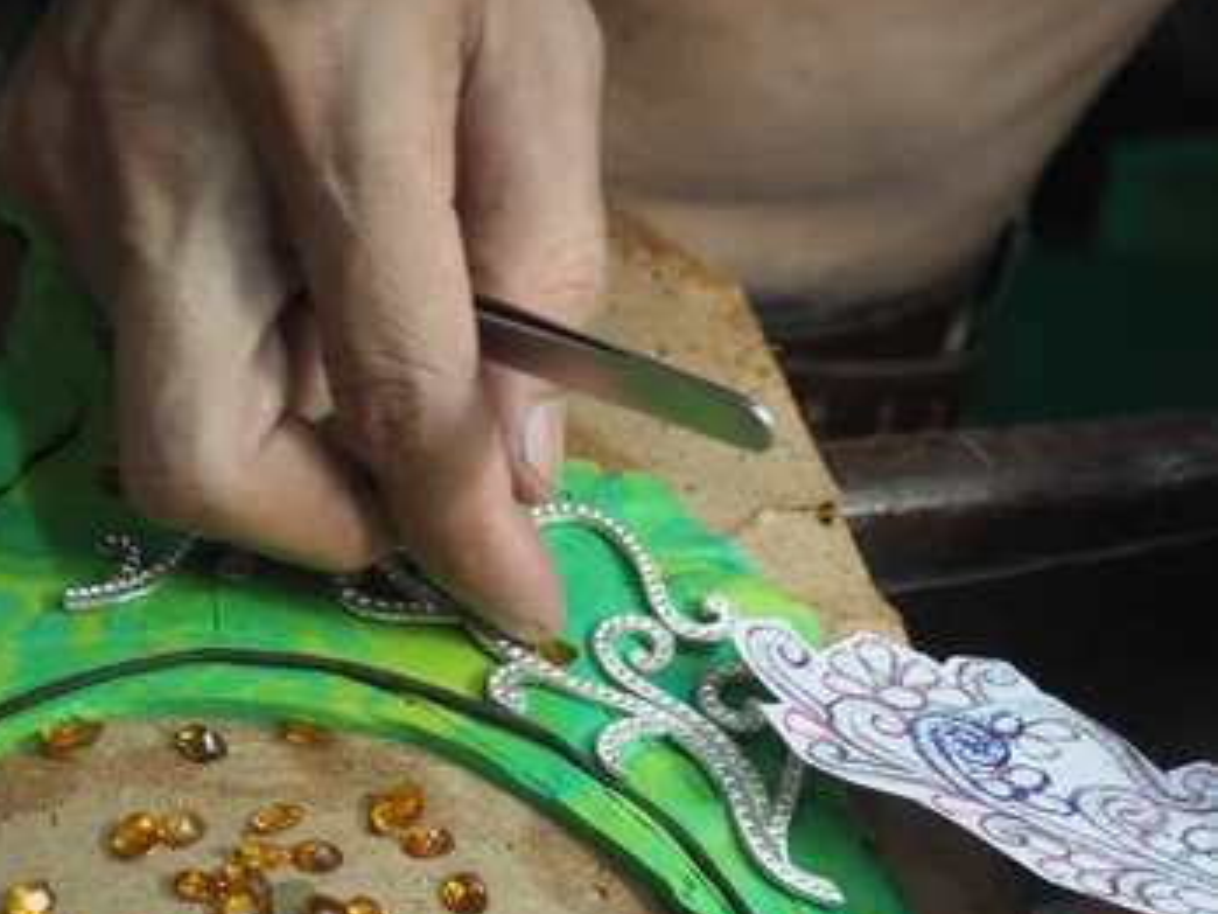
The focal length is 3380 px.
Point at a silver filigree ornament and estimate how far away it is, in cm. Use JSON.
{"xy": [526, 670], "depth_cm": 48.3}
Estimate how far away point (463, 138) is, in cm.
48.0
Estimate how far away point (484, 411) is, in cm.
47.3
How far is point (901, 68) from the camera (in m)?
0.598
